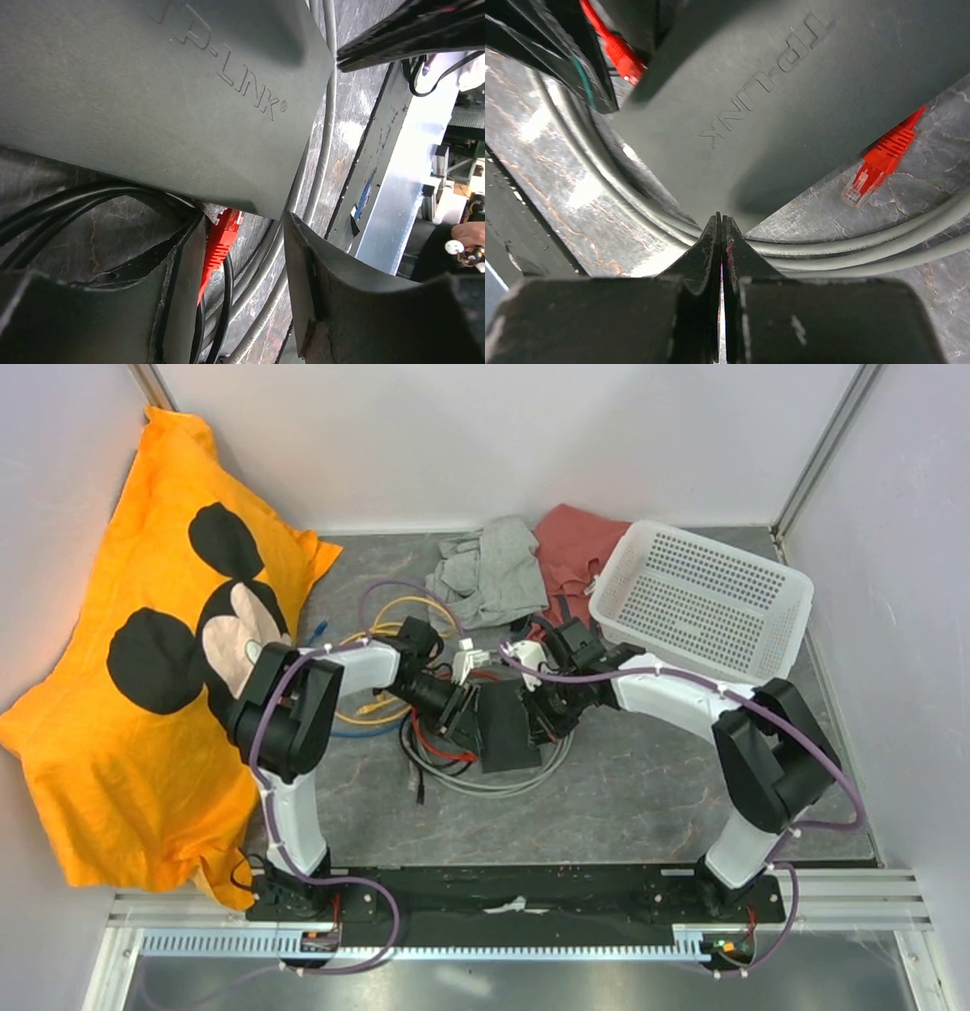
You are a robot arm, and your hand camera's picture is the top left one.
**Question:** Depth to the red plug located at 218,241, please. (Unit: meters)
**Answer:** It's 0.145 m away.

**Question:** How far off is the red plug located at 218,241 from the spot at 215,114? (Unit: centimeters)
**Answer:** Estimated: 6.5 cm.

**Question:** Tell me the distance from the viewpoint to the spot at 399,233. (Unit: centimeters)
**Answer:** I'd say 63.5 cm.

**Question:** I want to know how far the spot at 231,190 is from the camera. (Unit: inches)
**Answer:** I'd estimate 5.0 in.

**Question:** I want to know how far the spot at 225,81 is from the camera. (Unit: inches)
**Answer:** It's about 4.2 in away.

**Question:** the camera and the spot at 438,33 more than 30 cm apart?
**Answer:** no

